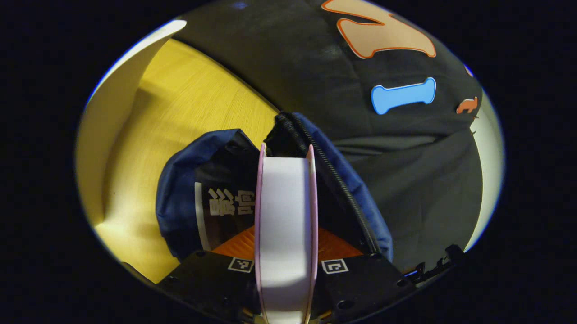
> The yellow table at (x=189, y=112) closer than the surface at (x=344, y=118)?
yep
